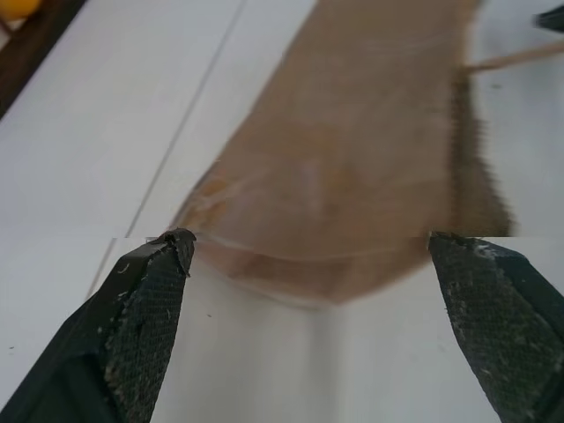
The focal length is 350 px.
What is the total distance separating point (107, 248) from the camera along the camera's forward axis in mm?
229

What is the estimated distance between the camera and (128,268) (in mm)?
73

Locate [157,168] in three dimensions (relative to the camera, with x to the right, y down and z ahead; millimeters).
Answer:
(-89, -33, 251)

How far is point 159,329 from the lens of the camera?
7.6 cm

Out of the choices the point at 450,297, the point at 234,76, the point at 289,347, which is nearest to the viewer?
the point at 450,297

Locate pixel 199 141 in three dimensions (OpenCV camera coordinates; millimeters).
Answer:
(-60, -54, 257)

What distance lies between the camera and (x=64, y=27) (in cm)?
31.6

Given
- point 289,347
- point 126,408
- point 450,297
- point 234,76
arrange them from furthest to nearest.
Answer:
point 234,76 → point 289,347 → point 450,297 → point 126,408

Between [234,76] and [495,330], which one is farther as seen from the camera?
[234,76]

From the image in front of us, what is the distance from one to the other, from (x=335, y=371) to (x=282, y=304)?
47mm

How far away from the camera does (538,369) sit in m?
0.06

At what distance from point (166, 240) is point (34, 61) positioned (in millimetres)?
313

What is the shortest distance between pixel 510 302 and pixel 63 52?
37.5cm

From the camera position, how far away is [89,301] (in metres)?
0.07

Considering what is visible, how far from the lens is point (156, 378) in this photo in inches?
2.90

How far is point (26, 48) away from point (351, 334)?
355mm

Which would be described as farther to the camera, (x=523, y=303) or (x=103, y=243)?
(x=103, y=243)

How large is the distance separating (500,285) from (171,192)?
0.21m

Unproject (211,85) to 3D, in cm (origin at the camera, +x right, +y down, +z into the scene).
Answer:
(-5.6, -10.4, 27.8)

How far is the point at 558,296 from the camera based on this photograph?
64 millimetres

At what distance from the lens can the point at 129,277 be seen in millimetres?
70

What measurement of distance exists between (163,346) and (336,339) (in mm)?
142

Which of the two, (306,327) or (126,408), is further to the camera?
(306,327)
